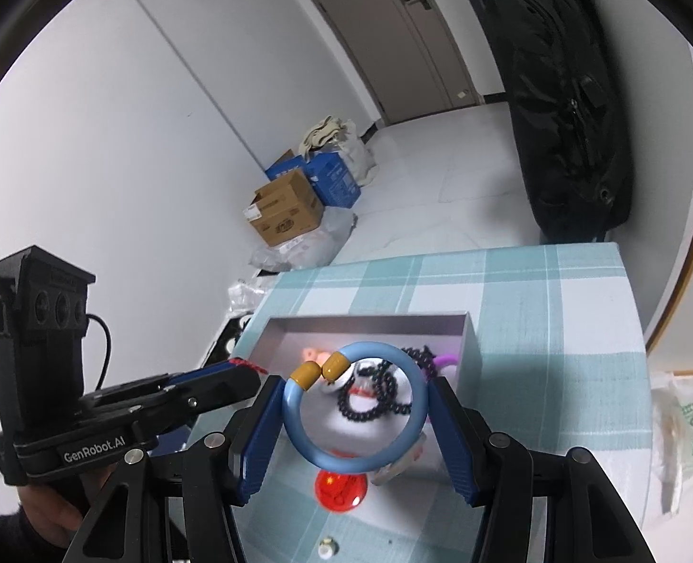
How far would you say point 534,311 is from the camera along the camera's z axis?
0.666ft

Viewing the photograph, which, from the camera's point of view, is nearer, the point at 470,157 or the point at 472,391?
the point at 472,391

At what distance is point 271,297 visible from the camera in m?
0.410

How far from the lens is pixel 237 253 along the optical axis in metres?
1.211

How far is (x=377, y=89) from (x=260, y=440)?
2.588 m

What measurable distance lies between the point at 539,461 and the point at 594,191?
14.13 inches

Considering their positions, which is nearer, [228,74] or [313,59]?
[228,74]

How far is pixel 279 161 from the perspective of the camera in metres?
1.400

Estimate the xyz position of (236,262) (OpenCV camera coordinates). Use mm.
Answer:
(-473, -85, 1207)

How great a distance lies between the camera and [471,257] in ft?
0.921

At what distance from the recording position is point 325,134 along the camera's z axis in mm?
1315

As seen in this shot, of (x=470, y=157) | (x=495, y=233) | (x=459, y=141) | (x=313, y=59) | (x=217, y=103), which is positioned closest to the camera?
(x=495, y=233)

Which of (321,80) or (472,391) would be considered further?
(321,80)

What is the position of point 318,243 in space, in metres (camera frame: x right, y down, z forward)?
(-0.109, -0.150, 1.144)

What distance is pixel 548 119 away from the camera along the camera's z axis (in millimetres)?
248

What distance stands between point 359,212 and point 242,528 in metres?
1.327

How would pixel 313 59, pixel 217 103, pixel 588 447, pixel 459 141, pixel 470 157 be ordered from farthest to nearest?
pixel 313 59 > pixel 459 141 > pixel 470 157 > pixel 217 103 > pixel 588 447

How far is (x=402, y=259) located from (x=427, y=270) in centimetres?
4.1

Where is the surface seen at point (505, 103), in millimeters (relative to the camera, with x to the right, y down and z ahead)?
(1153, -1360, 1655)

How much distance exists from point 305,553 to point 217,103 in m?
1.514

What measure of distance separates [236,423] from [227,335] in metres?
1.124

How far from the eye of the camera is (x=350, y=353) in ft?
0.386

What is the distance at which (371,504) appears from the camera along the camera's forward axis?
0.161 m
